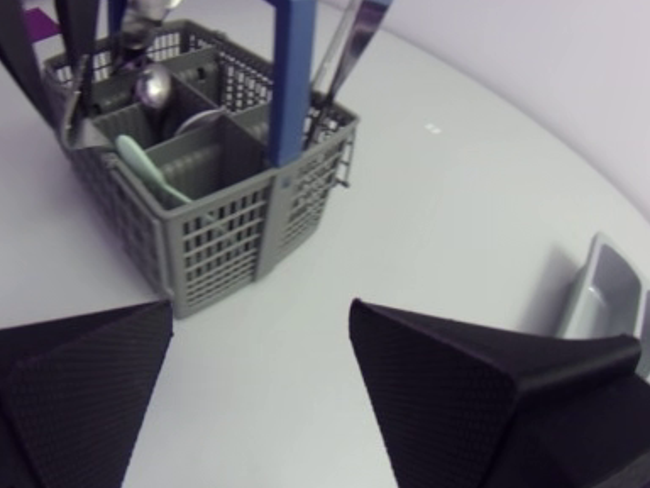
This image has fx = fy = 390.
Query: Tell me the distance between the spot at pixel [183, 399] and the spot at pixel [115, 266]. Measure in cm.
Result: about 12 cm
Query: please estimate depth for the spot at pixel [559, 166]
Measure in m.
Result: about 0.53 m
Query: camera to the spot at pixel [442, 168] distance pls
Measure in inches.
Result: about 17 in
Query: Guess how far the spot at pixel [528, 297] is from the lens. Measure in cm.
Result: about 34 cm
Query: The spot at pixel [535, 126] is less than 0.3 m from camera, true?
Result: no
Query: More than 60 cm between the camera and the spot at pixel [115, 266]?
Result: no
